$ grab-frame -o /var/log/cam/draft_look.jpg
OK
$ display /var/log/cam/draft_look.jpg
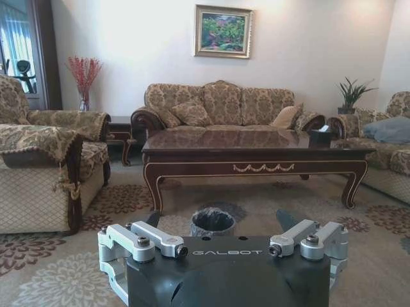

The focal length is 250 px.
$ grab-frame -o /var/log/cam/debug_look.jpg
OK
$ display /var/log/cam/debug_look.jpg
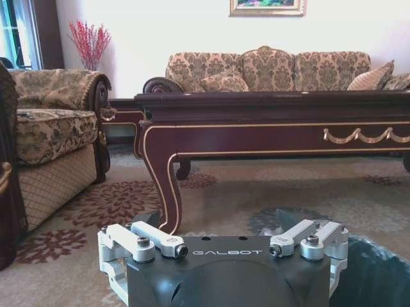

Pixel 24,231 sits 84 cm from the camera.
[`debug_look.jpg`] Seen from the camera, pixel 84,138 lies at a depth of 116 cm.
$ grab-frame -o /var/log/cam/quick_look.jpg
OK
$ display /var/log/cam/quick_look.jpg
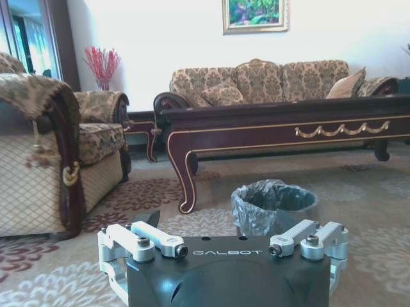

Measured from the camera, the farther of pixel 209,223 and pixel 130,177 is pixel 130,177.
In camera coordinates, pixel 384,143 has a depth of 187 cm.
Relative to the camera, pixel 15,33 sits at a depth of 261 cm.
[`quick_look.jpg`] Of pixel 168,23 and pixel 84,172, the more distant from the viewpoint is pixel 168,23.
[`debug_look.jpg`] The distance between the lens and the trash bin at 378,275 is 39 cm.
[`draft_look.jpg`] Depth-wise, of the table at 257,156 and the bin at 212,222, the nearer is the bin.
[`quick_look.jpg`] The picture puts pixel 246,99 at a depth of 279 cm.
